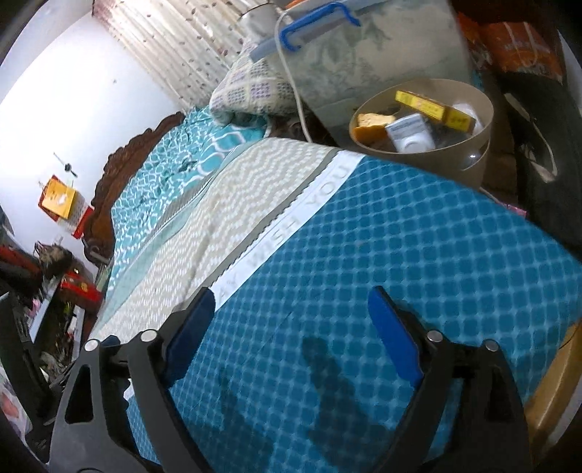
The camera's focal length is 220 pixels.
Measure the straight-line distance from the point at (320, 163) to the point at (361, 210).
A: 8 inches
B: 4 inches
B
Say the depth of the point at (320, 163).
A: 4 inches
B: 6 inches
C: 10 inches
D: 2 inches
C
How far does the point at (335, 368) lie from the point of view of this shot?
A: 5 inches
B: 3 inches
A
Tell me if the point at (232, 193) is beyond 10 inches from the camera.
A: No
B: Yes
B
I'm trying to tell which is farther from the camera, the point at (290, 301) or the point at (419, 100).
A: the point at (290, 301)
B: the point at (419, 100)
B
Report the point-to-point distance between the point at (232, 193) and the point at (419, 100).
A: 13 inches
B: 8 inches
A
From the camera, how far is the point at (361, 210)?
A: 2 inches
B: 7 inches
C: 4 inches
B
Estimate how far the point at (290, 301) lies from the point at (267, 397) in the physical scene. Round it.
3 inches
